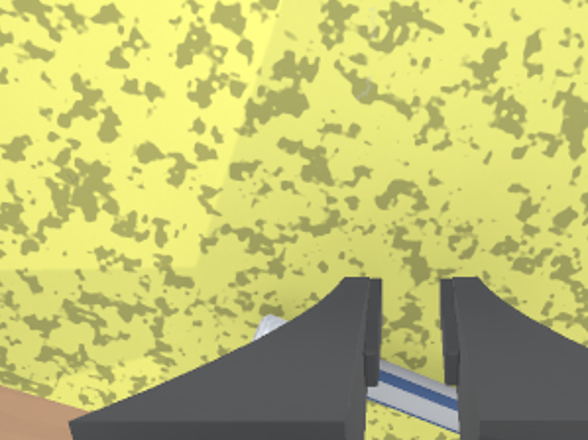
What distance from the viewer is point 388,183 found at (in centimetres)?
11.6

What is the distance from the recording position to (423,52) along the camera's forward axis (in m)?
0.103

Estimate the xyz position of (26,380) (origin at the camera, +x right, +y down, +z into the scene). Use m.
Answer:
(-0.055, 0.033, 0.153)

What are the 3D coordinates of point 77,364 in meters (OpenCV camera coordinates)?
(-0.044, 0.030, 0.148)

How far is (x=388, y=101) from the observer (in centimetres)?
10.8

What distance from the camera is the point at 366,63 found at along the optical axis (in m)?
0.106

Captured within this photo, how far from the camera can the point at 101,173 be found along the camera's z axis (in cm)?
12.4

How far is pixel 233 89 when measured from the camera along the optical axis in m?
0.112

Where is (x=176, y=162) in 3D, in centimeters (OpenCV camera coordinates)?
(-2.0, -1.1, 12.1)

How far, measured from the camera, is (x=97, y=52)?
0.370 ft

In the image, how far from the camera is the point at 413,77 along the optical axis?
105 mm

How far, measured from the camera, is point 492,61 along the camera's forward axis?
0.102 meters
